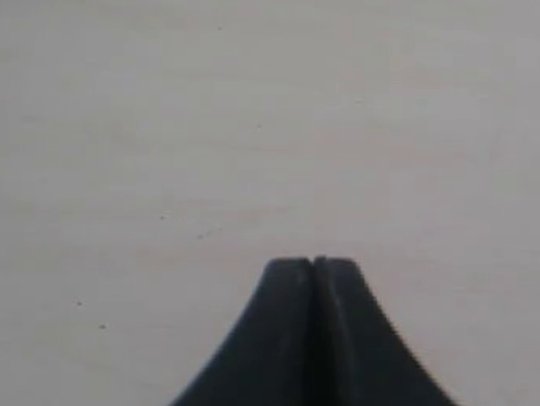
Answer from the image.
Does the spot at pixel x=53, y=65 lie beyond 800 millimeters of the camera? Answer yes or no.

No

From the camera, how far is the spot at pixel x=415, y=43 in mm? Roughly is fine. Leave out the unit.

542

Say the depth of the spot at pixel x=152, y=337. (Unit: mm) Roughly is fine. Leave out the unit.

337

Distance, the spot at pixel x=467, y=162 to the spot at pixel x=152, y=337 in mm? Roughly is fine. Leave out the unit.

206

So how far away from us is the spot at pixel x=467, y=162 in this picture in mm? Roughly is fine. Leave out the unit.

440

which one is more distant the spot at pixel x=34, y=114 or the spot at pixel x=393, y=363

spot at pixel x=34, y=114

distance from the spot at pixel x=53, y=65 to the spot at pixel x=8, y=270 in mm? Roughly is fine. Leave out the unit.

173

